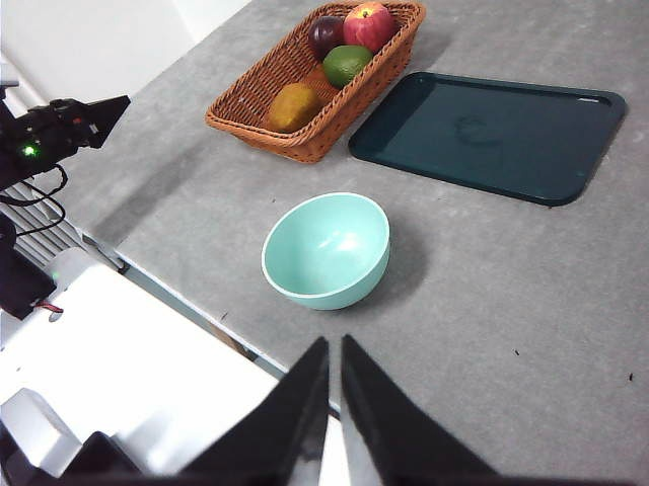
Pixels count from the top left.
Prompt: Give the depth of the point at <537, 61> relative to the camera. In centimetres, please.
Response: Measured from the camera, the point at <537, 61> is 55.8 cm away.

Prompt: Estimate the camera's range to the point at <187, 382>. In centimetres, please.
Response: The point at <187, 382> appears at a camera distance of 42.7 cm.

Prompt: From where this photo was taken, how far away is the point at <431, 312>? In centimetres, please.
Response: The estimated depth of the point at <431, 312> from the camera is 39.3 cm.

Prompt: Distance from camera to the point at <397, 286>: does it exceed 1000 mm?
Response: Nope

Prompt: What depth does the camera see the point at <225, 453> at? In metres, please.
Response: The point at <225, 453> sits 0.072 m from the camera.

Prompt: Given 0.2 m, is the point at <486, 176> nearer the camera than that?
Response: Nope

